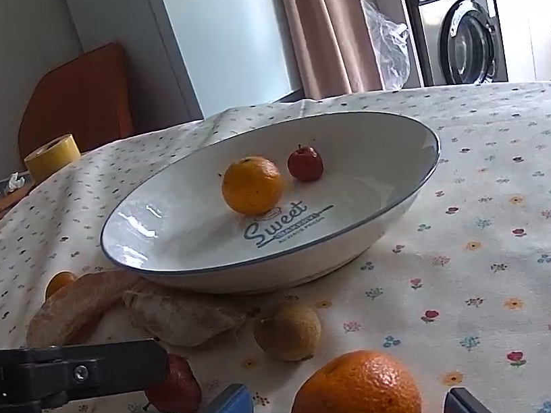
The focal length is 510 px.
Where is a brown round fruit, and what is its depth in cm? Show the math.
Pixel: (289, 330)
Edge pixels: (257, 343), (320, 322)
Span in the image = √((320 - 257)² + (343 - 322)²) = 66 px
True span ≈ 2.8 cm
Depth = focal length × true span / span in the image = 510 × 2.8 / 66 = 21.6 cm
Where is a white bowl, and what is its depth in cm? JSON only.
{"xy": [400, 153], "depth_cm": 30.3}
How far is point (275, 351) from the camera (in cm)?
20.9
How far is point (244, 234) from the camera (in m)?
0.304
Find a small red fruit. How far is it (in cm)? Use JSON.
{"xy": [304, 162], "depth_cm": 34.0}
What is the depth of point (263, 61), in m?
1.183
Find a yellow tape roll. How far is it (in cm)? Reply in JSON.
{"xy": [52, 155], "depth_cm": 58.7}
